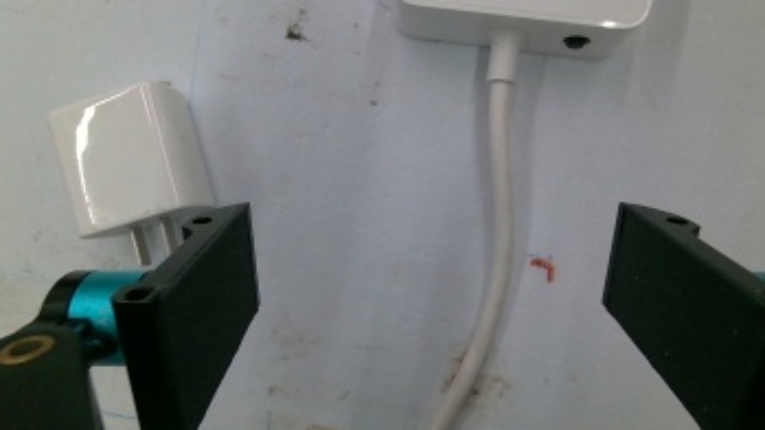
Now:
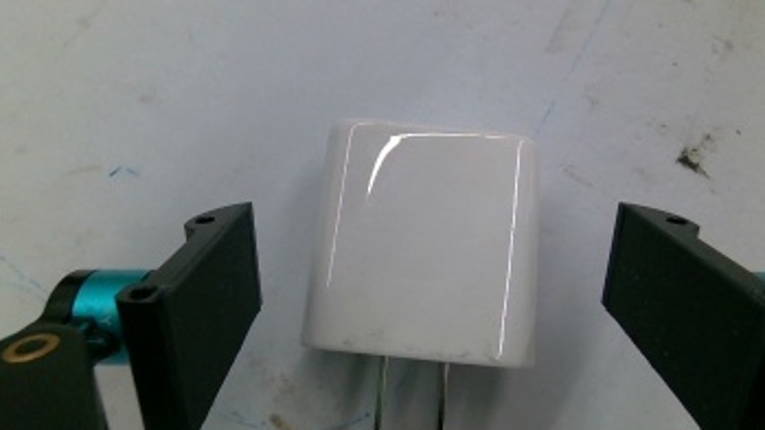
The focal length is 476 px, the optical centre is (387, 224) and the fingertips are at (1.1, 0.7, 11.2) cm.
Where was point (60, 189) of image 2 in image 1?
out of view
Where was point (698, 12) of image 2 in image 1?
out of view
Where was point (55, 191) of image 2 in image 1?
out of view
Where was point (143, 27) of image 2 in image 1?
out of view
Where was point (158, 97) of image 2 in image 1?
out of view
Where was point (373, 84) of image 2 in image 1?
[88, 70]
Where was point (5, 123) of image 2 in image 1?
out of view
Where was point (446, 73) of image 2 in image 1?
[128, 42]
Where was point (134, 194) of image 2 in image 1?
out of view
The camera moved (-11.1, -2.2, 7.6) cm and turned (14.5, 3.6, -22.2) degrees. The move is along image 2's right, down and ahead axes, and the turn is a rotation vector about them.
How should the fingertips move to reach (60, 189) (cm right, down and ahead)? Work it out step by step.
In image 1: out of view, so can't triangulate
Depth ≈ 12.3 cm
Right of the camera ≈ -8.6 cm
Down from the camera ≈ -0.9 cm
From the fingertips = (right, down, depth) - fingertips = (-8.6, -0.9, 12.3) - (1.1, 0.7, 11.2) = (-9.7, -1.6, 1.1) cm
Would closing now pinch that exact spot? no
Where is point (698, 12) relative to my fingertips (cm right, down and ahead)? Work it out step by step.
In image 1: out of view, so can't triangulate
Depth ≈ 14.2 cm
Right of the camera = (x - centre x) * depth / focal length = (698 - 387) * 14.2 / 476 = 9.3 cm
Down from the camera = (y - centre y) * depth / focal length = (12 - 224) * 14.2 / 476 = -6.3 cm
From the fingertips = (right, down, depth) - fingertips = (9.3, -6.3, 14.2) - (1.1, 0.7, 11.2) = (8.2, -7.0, 3.0) cm
Would closing now pinch that exact spot? no
